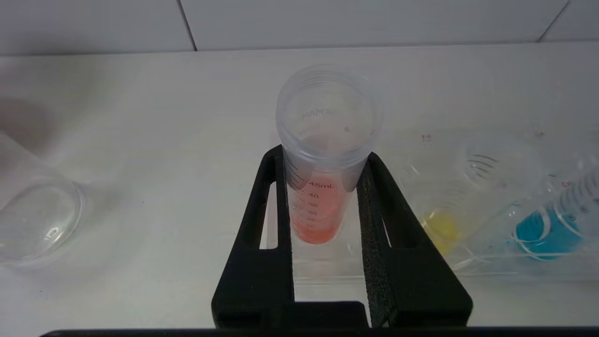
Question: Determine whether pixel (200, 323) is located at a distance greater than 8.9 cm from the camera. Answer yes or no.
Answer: yes

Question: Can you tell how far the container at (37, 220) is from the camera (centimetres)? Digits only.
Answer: 24.3

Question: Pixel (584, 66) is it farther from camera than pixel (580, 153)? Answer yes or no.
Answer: yes

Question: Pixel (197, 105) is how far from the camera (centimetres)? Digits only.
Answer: 30.9

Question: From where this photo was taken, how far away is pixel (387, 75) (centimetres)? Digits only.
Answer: 32.5

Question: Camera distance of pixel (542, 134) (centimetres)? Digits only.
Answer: 28.1

